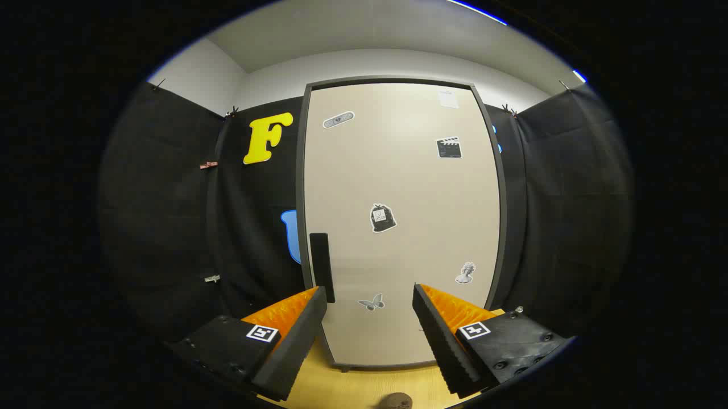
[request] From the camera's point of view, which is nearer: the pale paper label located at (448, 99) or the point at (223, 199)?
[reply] the pale paper label located at (448, 99)
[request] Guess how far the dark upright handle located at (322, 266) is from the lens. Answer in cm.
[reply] 31.3 cm
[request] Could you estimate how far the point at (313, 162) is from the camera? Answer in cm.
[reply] 32.0 cm
